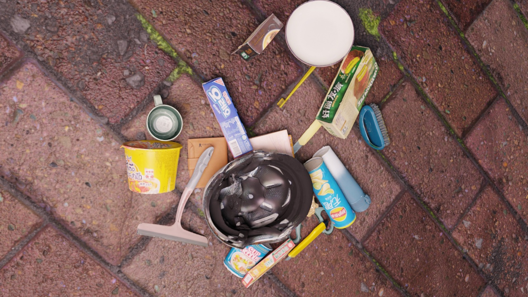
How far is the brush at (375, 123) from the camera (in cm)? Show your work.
Opposite edges: (365, 105), (380, 149)
Real size across the view ≈ 14.2 cm
Apparent size = √((380 − 365)² + (149 − 105)²) = 46 px
Focal length ≈ 380 px
Depth = focal length × real size ÷ apparent size = 380 × 14.2 ÷ 46 = 117.3 cm
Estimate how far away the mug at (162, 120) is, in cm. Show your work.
Opposite edges: (159, 94), (159, 140)
Real size across the view ≈ 11.1 cm
Apparent size = 140 − 94 = 46 px
Depth = focal length × real size ÷ apparent size = 380 × 11.1 ÷ 46 = 91.7 cm
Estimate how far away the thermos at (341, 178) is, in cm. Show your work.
Opposite edges: (319, 149), (366, 209)
Real size across the view ≈ 22.4 cm
Apparent size = √((366 − 319)² + (209 − 149)²) = 76 px
Depth = focal length × real size ÷ apparent size = 380 × 22.4 ÷ 76 = 112.0 cm
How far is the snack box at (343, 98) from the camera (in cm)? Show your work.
Opposite edges: (369, 48), (328, 132)
Real size across the view ≈ 26.5 cm
Apparent size = √((369 − 328)² + (132 − 48)²) = 93 px
Depth = focal length × real size ÷ apparent size = 380 × 26.5 ÷ 93 = 108.3 cm
